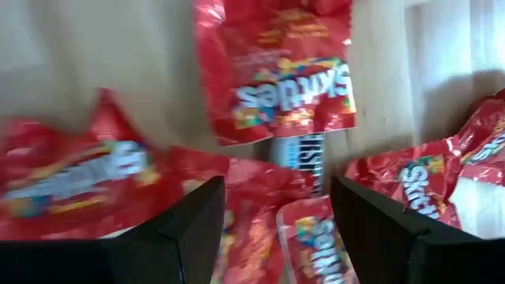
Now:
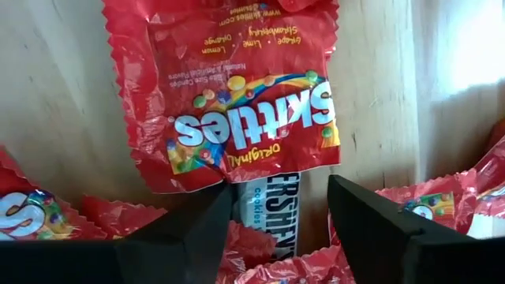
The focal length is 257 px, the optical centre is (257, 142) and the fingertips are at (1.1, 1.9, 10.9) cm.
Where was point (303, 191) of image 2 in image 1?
[327, 149]
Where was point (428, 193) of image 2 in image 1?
[423, 155]
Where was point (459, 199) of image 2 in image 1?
[447, 160]
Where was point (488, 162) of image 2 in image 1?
[467, 130]
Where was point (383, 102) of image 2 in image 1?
[385, 82]
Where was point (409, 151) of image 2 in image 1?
[406, 120]
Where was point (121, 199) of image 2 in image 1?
[199, 150]
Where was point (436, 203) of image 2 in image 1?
[430, 163]
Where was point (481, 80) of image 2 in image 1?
[459, 69]
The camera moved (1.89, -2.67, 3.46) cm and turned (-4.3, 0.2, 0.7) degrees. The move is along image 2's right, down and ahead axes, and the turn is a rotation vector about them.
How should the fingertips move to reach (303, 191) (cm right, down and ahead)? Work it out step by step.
Match in image 1: (327, 149)
Lens distortion: small
With the camera's turn undone = (327, 149) rotated by (4.3, -0.2, -0.7) degrees = (326, 129)
Shift in y = 129 - 191 = -62 px
Pixels from centre = 129 - 142 = -13 px
Depth = (focal length * move down - pixels from centre * move ahead) / shift = (257 * (-2.67) - (-13) * 3.46) / (-62) = (-686.19 - (-44.98)) / (-62) = -641.21 / (-62) = 10.3 cm
Right of the camera = (x - centre x) * depth / focal length = (303 - 257) * 10.3 / 257 = 1.8 cm
Down from the camera = (y - centre y) * depth / focal length = (191 - 142) * 10.3 / 257 = 2.0 cm
Offset = (right, down, depth) - fingertips = (1.8, 2.0, 10.3) - (1.1, 1.9, 10.9) = (0.7, 0.1, -0.6) cm
Between the fingers? yes
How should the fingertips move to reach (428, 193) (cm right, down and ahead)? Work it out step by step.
Match in image 1: (423, 155)
Lens distortion: small
With the camera's turn undone = (423, 155) rotated by (4.3, -0.2, -0.7) degrees = (422, 134)
Shift in y = 134 - 193 = -59 px
Pixels from centre = 134 - 142 = -8 px
Depth = (focal length * move down - pixels from centre * move ahead) / shift = (257 * (-2.67) - (-8) * 3.46) / (-59) = (-686.19 - (-27.68)) / (-59) = -658.51 / (-59) = 11.2 cm
Right of the camera = (x - centre x) * depth / focal length = (428 - 257) * 11.2 / 257 = 7.5 cm
Down from the camera = (y - centre y) * depth / focal length = (193 - 142) * 11.2 / 257 = 2.2 cm
Offset = (right, down, depth) - fingertips = (7.5, 2.2, 11.2) - (1.1, 1.9, 10.9) = (6.4, 0.3, 0.3) cm
Between the fingers? no
